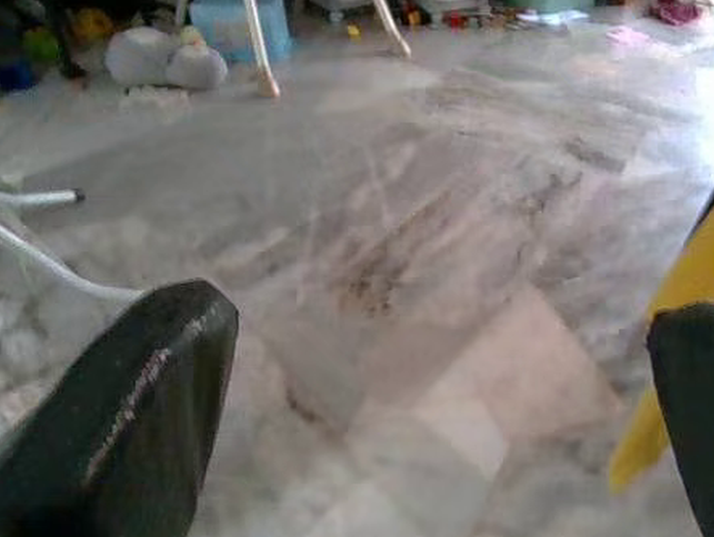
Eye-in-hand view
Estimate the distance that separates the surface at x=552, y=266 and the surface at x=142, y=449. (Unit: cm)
Approximately 127.2 cm.
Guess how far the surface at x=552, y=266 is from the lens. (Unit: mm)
Approximately 1272 mm.
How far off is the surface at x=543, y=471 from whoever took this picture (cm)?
Approximately 91.2 cm.
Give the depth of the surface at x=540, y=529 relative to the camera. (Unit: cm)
Approximately 84.6 cm.
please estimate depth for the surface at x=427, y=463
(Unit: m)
Approximately 0.929 m.
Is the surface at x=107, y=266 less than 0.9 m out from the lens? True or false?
False.
